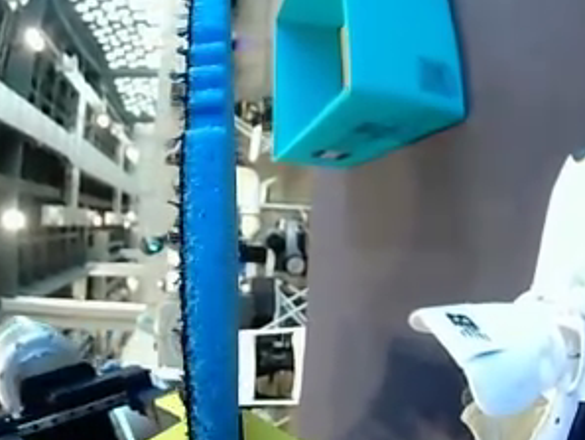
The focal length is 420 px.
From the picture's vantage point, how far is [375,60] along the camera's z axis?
0.39m

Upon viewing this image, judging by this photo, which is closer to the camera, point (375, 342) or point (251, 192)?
point (375, 342)

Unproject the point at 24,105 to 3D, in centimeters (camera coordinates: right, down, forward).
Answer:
(-421.4, -197.8, 552.0)

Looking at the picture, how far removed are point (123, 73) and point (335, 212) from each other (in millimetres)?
7116

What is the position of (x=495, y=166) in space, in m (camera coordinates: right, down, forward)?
(0.203, -0.056, 0.377)

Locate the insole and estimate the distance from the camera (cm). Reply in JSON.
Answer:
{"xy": [211, 210], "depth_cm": 5.0}

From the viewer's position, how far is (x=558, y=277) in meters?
0.21

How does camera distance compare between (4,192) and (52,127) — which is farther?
(52,127)

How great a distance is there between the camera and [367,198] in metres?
0.68

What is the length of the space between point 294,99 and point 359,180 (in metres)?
0.20

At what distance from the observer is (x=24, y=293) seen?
583.6 cm

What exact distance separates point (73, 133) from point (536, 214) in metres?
7.75

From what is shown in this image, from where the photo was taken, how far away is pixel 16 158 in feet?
18.61

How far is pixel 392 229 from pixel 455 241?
15.7 centimetres

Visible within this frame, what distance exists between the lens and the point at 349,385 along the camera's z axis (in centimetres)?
68.5

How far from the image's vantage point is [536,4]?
29.7cm

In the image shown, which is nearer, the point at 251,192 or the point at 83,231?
the point at 251,192

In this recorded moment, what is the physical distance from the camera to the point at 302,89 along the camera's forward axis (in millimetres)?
764
